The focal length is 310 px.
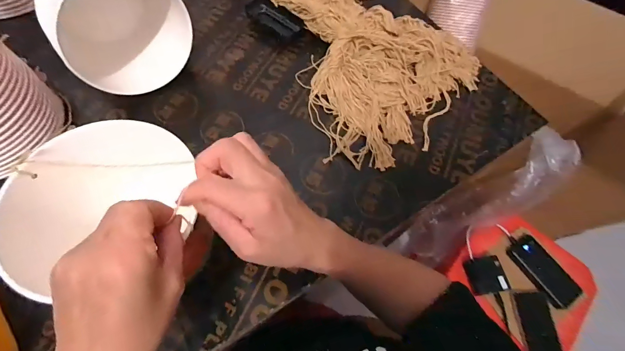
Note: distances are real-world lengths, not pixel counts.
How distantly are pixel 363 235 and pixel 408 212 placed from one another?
72 mm

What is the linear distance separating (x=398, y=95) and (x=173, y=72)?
35.0 cm

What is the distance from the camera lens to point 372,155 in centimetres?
45.0

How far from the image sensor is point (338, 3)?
530mm

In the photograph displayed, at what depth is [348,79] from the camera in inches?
19.18

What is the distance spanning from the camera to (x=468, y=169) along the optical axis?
452 mm

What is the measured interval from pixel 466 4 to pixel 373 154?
0.768 metres

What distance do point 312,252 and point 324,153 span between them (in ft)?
0.695

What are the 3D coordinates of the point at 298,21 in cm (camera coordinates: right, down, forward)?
(-2.5, -27.4, 55.2)

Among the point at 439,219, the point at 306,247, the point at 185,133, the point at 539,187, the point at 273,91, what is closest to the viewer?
the point at 306,247

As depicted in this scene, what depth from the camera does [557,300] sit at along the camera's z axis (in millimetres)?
693

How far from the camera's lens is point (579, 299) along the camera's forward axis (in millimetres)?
683

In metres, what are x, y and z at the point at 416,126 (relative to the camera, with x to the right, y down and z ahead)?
(0.159, -0.075, 0.477)

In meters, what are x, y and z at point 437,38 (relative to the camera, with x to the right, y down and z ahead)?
(0.207, -0.228, 0.514)

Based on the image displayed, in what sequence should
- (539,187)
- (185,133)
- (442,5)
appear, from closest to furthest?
(185,133) → (539,187) → (442,5)

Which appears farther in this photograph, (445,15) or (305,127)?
(445,15)

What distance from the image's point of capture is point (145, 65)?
1.566ft

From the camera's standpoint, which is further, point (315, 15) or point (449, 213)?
point (449, 213)

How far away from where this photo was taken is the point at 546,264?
72.1 cm

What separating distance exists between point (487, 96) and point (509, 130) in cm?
6.7

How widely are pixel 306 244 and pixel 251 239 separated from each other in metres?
0.046

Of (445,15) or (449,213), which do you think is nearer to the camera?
(449,213)

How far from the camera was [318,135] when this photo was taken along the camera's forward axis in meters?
0.465
